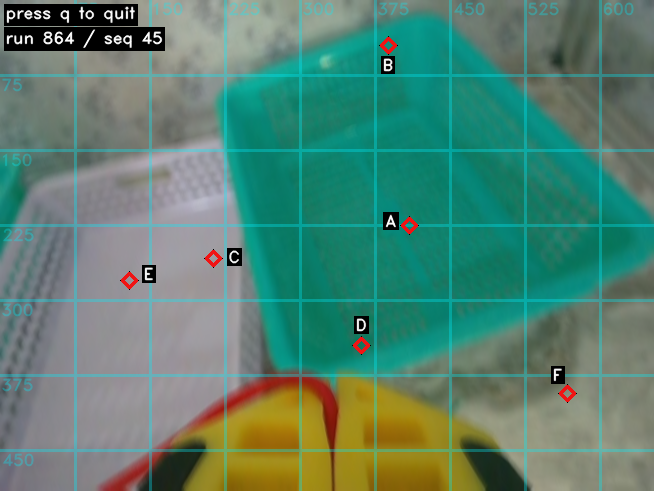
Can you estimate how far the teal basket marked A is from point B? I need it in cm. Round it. Around 21 cm
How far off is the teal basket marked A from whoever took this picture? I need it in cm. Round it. Around 41 cm
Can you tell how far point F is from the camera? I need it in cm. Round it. Around 30 cm
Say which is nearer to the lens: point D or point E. Point D
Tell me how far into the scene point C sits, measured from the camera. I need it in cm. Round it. Around 44 cm
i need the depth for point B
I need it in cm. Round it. Around 45 cm
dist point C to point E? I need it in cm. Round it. Around 10 cm
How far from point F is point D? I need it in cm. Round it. Around 16 cm
